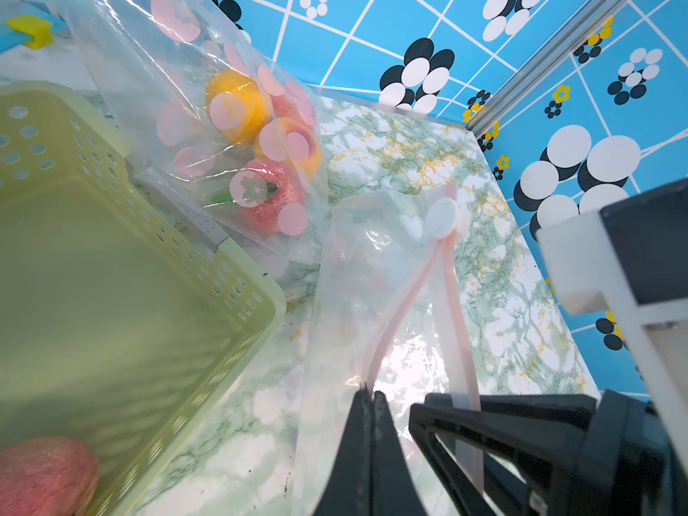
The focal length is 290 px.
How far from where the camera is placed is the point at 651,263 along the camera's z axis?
0.080 meters

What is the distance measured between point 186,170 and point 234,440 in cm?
19.8

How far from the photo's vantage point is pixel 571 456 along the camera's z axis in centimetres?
9.5

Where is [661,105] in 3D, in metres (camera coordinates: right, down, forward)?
(0.524, -0.236, 0.428)

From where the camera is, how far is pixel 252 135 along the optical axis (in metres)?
0.228

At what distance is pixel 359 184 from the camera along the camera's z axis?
0.416m

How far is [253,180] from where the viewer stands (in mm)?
224

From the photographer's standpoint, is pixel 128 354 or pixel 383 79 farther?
pixel 383 79

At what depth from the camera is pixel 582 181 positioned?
0.536m

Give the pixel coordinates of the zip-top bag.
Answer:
(383, 268)

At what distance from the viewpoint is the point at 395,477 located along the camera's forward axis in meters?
0.064

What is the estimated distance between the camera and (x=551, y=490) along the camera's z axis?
3.68 inches

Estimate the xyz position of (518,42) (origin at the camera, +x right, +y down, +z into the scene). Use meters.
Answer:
(0.333, -0.384, 0.510)

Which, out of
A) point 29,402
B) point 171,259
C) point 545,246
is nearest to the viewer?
point 545,246

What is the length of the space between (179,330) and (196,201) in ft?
0.348

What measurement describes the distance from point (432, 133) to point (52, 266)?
0.579m

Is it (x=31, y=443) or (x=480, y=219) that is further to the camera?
(x=480, y=219)

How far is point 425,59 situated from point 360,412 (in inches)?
22.52
